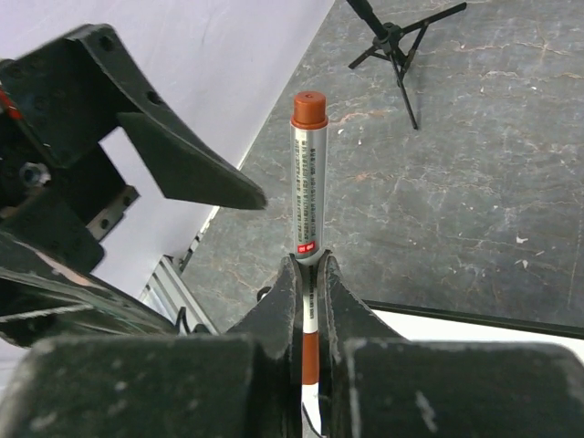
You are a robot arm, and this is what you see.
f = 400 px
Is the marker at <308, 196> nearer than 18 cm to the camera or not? Yes.
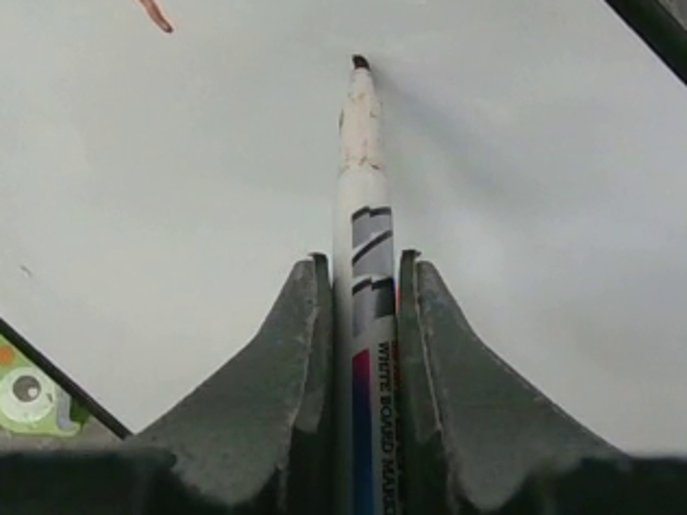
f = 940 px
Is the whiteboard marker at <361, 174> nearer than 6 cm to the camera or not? No.
